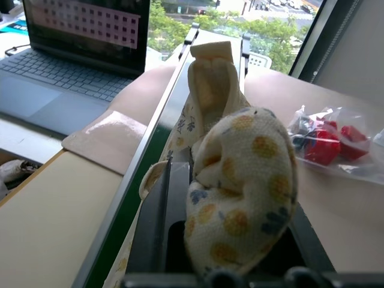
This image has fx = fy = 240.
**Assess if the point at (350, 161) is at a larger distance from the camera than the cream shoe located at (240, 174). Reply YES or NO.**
YES

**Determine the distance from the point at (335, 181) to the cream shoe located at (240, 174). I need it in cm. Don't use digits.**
thirty centimetres

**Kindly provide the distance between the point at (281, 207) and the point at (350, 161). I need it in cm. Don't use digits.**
thirty-two centimetres

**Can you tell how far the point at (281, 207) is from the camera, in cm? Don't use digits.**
six centimetres

